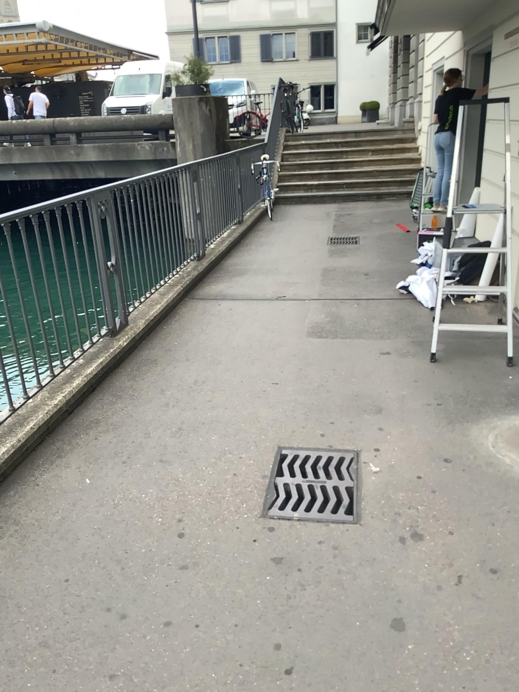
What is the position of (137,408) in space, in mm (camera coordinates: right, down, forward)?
(-693, 401, 3291)

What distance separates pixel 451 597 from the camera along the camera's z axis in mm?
1902

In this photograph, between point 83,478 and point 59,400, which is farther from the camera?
point 59,400

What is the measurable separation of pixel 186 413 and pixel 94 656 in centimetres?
156

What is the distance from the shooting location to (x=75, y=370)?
3.44m

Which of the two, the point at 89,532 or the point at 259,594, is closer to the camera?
the point at 259,594

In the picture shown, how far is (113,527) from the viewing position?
7.63 feet

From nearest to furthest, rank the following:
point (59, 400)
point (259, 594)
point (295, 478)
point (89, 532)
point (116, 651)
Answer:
1. point (116, 651)
2. point (259, 594)
3. point (89, 532)
4. point (295, 478)
5. point (59, 400)

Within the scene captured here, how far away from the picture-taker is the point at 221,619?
1.87 m

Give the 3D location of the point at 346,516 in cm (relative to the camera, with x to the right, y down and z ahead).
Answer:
(36, 73, 235)

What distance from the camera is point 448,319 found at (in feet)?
13.5

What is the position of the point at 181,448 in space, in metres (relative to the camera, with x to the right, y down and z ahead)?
(-0.39, 0.55, 2.87)

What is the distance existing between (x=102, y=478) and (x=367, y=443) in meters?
1.29

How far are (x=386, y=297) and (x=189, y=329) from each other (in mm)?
1755

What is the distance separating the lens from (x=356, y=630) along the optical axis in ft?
5.93

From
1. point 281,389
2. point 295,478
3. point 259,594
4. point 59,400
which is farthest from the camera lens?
point 281,389

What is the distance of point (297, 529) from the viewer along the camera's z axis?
2279 mm

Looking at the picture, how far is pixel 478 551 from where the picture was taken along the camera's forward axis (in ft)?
6.89

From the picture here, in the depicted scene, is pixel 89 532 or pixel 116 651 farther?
pixel 89 532

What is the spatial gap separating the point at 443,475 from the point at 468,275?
1650 mm

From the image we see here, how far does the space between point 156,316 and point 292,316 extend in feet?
3.74

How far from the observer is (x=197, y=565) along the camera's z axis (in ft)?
6.93

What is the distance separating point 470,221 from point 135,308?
2.55 metres
